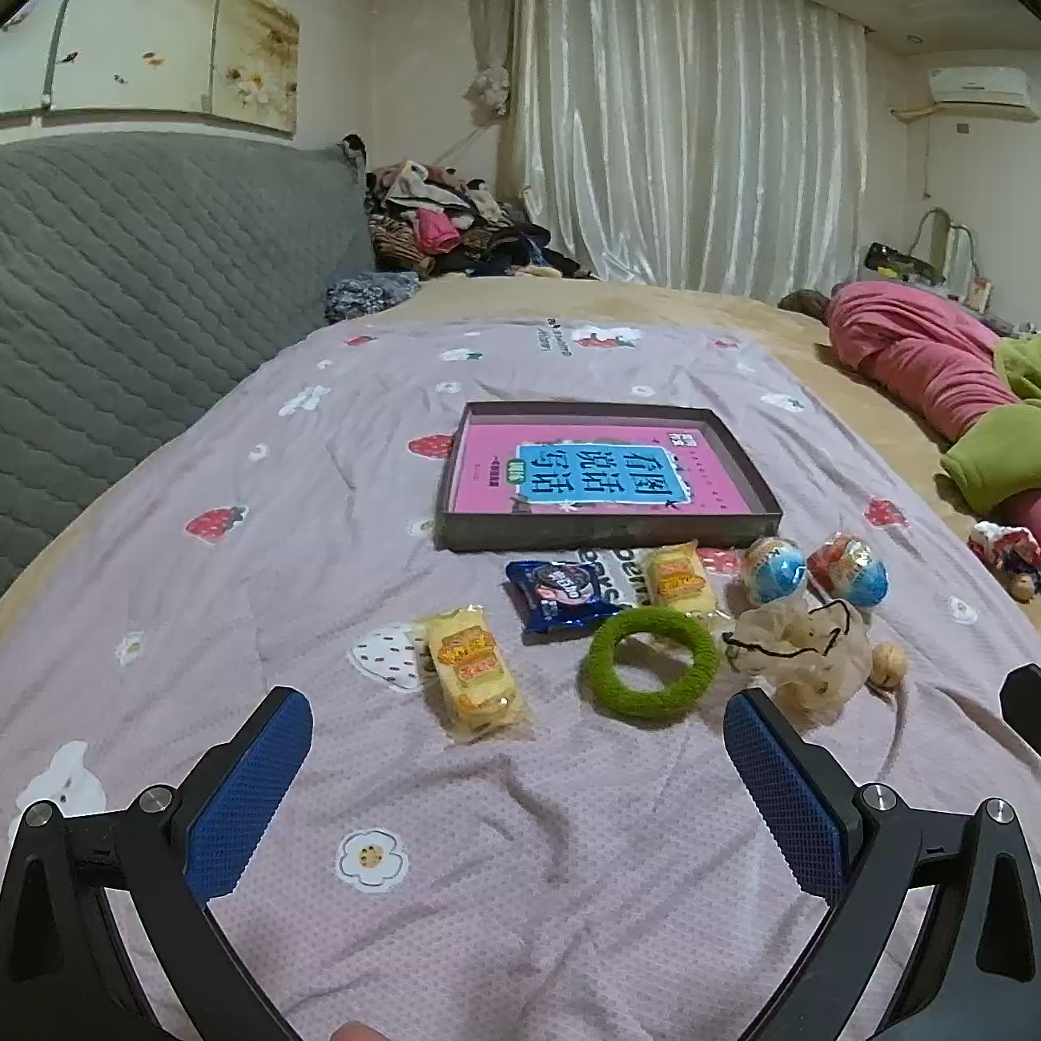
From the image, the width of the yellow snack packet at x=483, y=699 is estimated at 0.039 metres.
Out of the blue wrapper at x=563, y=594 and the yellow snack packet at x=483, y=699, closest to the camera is the yellow snack packet.
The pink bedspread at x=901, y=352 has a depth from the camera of 0.720 metres.
